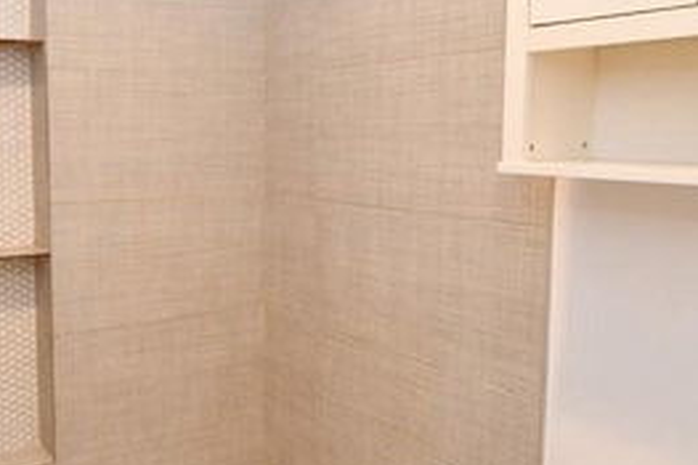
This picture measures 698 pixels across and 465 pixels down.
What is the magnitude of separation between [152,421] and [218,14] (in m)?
0.95

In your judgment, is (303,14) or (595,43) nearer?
(595,43)

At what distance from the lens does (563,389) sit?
4.38 ft

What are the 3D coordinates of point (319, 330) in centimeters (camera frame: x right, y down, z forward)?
(-8, 22, 175)

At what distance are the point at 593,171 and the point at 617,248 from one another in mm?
218

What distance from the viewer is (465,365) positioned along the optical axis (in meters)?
1.45

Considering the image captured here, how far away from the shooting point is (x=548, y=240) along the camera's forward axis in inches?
51.9

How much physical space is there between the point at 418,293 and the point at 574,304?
0.30m

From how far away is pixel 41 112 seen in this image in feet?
5.10

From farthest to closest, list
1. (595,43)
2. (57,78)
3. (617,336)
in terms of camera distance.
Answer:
1. (57,78)
2. (617,336)
3. (595,43)

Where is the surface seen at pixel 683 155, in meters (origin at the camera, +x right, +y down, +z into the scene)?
(0.44, -0.11, 1.16)

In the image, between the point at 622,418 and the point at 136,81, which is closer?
the point at 622,418

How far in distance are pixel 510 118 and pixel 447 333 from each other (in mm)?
460

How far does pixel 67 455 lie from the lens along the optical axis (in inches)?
64.1

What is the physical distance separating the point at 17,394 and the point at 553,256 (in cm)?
116

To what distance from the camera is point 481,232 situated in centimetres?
140

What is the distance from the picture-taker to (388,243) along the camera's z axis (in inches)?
61.3

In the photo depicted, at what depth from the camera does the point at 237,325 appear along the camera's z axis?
1859mm

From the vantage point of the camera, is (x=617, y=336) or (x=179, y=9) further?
(x=179, y=9)

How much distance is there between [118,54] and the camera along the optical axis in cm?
159

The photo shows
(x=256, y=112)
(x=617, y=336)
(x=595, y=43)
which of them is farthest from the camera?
(x=256, y=112)

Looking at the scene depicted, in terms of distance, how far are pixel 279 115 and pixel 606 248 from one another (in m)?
0.81

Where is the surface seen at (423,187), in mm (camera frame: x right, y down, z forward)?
(126, -84, 1476)
